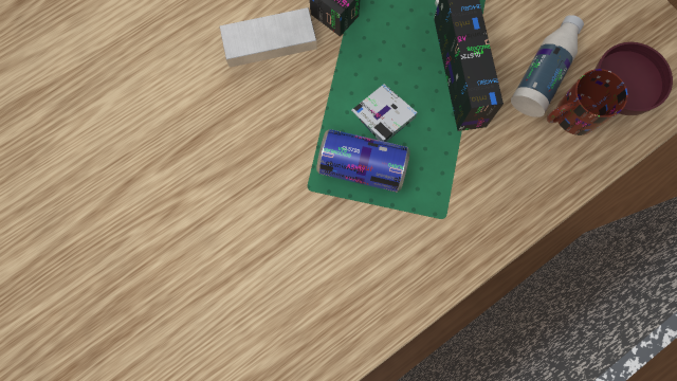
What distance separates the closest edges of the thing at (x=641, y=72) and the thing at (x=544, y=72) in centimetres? about 3.6cm
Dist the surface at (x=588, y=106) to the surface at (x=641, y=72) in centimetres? about 10.1cm
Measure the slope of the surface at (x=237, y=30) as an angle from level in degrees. about 0°
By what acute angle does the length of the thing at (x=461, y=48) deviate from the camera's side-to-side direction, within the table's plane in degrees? about 81°
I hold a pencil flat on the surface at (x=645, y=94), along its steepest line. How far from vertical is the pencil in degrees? about 90°
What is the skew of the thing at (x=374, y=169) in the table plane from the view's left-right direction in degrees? about 14°
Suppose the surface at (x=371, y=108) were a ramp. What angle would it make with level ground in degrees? about 17°
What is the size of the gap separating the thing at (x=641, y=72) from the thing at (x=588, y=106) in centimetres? about 0.6cm
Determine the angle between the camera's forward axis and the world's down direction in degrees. about 13°
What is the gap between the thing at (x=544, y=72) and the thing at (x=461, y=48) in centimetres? about 3.8cm
